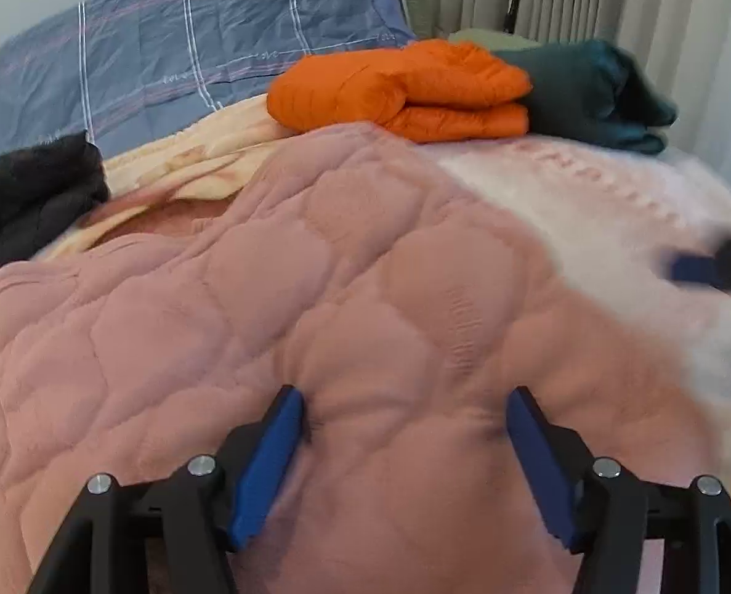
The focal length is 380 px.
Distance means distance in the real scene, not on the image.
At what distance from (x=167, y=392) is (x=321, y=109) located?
12.88 inches

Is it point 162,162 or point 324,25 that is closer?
point 162,162

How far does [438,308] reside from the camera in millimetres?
133

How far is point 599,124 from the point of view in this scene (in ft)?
1.154

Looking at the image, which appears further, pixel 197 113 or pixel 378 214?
pixel 197 113

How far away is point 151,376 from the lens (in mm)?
125

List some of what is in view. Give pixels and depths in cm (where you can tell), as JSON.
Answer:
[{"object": "pale pink bed cover", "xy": [587, 224], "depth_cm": 24.7}, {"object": "large pink quilted garment", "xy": [257, 298], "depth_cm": 14.7}, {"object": "blue checked pillow", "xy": [159, 47], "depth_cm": 69.6}, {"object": "black garment", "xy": [10, 214]}, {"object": "folded dark green garment", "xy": [587, 89], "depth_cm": 32.9}, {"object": "folded orange jacket", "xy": [405, 89], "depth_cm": 30.5}]

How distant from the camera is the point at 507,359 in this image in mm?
128

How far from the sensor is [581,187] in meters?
0.286

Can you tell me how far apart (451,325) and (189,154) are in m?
0.516

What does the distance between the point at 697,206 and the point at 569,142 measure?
168 millimetres

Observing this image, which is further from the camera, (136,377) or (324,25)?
(324,25)

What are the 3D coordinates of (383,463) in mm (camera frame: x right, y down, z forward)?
(5, 52, 110)

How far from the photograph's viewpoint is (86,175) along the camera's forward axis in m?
0.325

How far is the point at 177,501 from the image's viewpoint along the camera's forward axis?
0.213 ft

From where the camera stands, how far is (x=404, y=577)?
89 millimetres

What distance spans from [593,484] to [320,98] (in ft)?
1.298

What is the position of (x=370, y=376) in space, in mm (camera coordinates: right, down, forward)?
(1, 26, 124)
